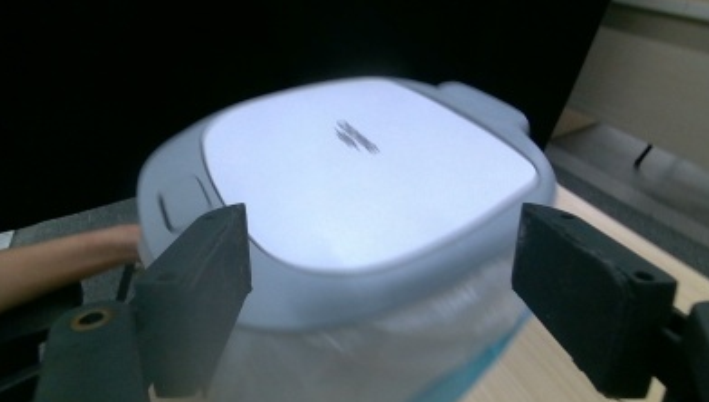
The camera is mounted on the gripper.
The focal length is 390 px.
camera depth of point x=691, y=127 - 1422 mm
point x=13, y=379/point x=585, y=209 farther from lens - point x=585, y=209
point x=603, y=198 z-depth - 1678 mm
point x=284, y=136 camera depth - 237 mm
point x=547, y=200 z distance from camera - 189 mm
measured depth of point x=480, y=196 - 187 mm
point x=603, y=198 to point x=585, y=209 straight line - 1323 mm
